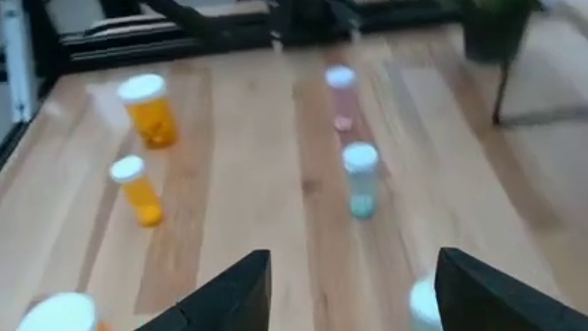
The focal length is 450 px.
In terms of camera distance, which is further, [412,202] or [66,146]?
[66,146]

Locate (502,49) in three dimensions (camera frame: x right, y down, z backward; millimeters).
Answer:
(241, -134, -518)

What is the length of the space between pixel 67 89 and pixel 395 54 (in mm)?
433

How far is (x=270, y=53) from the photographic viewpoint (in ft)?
2.050

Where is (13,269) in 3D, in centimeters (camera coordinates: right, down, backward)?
(-23.6, 8.7, -38.1)

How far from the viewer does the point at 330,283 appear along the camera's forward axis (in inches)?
13.05

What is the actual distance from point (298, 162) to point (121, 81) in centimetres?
30.9

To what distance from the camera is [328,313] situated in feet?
1.020

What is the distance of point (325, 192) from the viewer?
406mm

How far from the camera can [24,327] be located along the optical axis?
253mm

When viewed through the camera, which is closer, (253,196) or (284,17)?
(253,196)

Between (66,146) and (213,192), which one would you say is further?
(66,146)

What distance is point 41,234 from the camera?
40.9cm

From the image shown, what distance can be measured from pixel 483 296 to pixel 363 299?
0.250 metres

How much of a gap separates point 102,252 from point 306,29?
390 millimetres

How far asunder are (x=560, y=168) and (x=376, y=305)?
0.219m

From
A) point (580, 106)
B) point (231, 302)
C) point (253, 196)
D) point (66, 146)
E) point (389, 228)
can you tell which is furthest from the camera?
point (66, 146)

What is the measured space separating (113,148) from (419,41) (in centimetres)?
40.6

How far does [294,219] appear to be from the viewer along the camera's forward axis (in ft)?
1.263

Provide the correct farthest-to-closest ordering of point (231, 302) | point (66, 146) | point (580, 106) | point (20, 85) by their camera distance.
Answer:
point (20, 85) → point (66, 146) → point (580, 106) → point (231, 302)

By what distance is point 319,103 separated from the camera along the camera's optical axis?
517mm

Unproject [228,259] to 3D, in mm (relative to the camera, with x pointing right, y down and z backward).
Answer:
(-52, 75, -360)

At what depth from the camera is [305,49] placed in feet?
2.035
